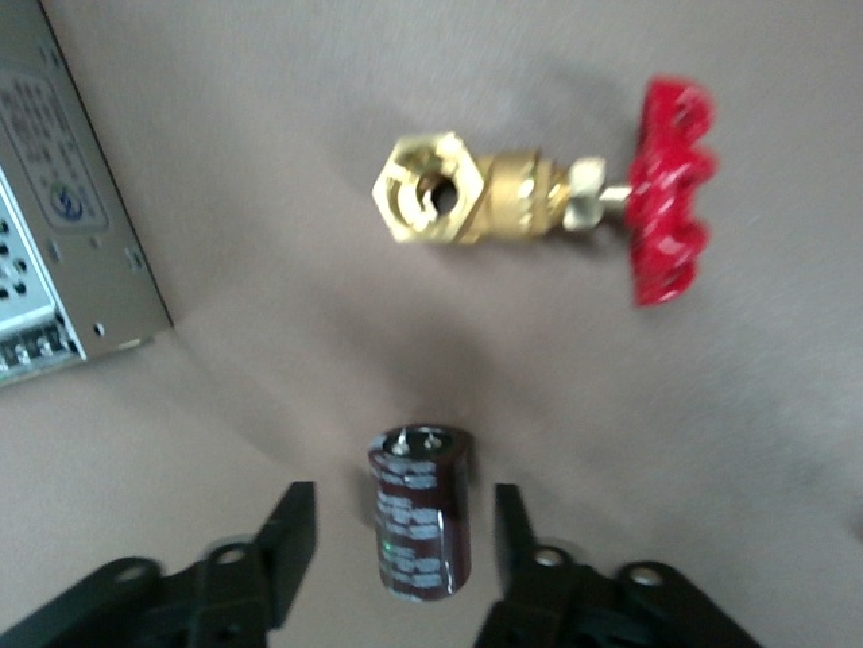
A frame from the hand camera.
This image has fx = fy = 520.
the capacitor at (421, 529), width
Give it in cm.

Around 2.8 centimetres across.

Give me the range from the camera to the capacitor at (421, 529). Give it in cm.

I'd say 14.7 centimetres.

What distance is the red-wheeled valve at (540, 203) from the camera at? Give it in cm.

About 12.4 centimetres from the camera.

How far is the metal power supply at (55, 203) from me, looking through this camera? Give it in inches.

The camera is 5.7 inches from the metal power supply at (55, 203).

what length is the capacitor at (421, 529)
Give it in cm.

around 5.1 centimetres

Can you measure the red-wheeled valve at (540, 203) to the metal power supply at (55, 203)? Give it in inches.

About 5.3 inches, straight-line.

